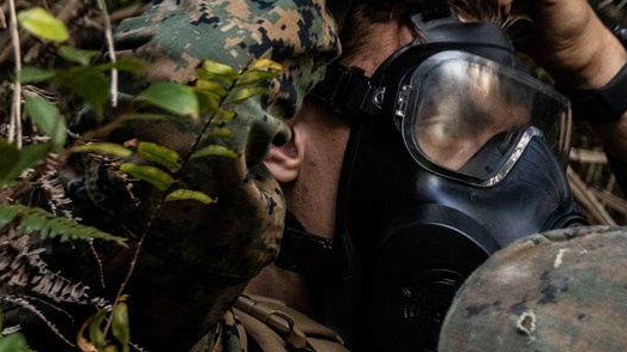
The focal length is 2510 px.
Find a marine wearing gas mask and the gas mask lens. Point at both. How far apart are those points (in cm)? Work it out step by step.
Marine wearing gas mask: at (389, 260), depth: about 196.7 cm
Gas mask lens: at (477, 116), depth: about 201.6 cm
Gap in the image plane: about 14.0 cm
Depth gap = 201.6 - 196.7 = 4.9 cm
Total distance = sqrt(gap in the image plane^2 + depth gap^2) = sqrt(14.0^2 + 4.9^2) = 14.8 cm
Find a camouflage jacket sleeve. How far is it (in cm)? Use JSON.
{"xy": [235, 30], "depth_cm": 177.9}
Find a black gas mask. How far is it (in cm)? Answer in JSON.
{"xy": [439, 181], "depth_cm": 197.6}
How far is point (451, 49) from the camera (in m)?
2.007
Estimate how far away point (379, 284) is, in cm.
198.4
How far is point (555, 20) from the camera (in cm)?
212.5
